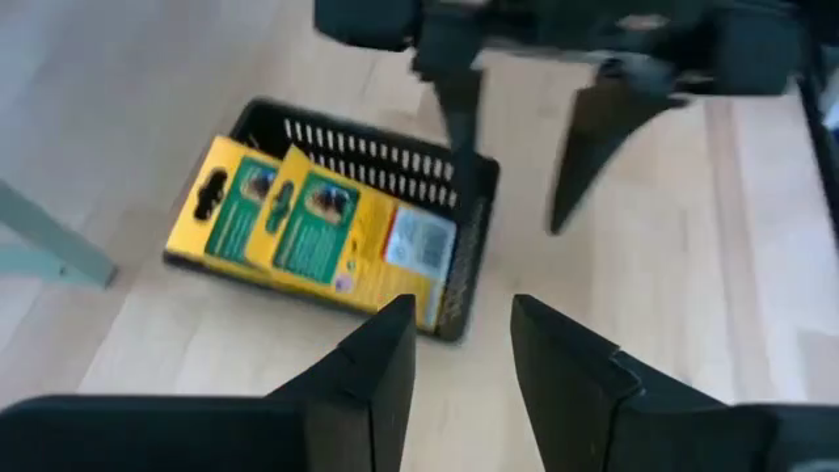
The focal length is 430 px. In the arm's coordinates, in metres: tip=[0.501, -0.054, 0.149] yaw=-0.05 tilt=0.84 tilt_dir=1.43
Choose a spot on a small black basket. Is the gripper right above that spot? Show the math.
Small black basket: pixel (395, 163)
Where the gripper would land: (414, 396)
Error right in the picture ≈ -0.017 m
Error up in the picture ≈ 0.123 m
Picture right, in the arm's axes = (cos(yaw), sin(yaw)) = (cos(-0.05), sin(-0.05)) = (0.999, -0.050)
Picture up, in the arm's axes = (-sin(yaw), cos(yaw)) = (0.050, 0.999)
Move = error right × picture right + error up × picture up = -0.017 × (0.999, -0.050) + 0.123 × (0.050, 0.999) = (-0.011, 0.124) m
New position = tip + move = (0.501, -0.054) + (-0.011, 0.124) = (0.490, 0.070) m
Distance to move = √((-0.011)² + 0.124²) = 0.124 m
Lined up (within 0.02 m)? 0.124 ≥ 0.02, so no
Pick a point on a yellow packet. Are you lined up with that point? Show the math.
Yellow packet: pixel (350, 247)
Where the gripper would land: (414, 396)
Error right in the picture ≈ -0.040 m
Error up in the picture ≈ 0.075 m
Picture right, in the arm's axes = (cos(yaw), sin(yaw)) = (cos(-0.05), sin(-0.05)) = (0.999, -0.050)
Picture up, in the arm's axes = (-sin(yaw), cos(yaw)) = (0.050, 0.999)
Move = error right × picture right + error up × picture up = -0.040 × (0.999, -0.050) + 0.075 × (0.050, 0.999) = (-0.036, 0.077) m
New position = tip + move = (0.501, -0.054) + (-0.036, 0.077) = (0.465, 0.023) m
Distance to move = √((-0.036)² + 0.077²) = 0.085 m
Lined up (within 0.02 m)? 0.085 ≥ 0.02, so no
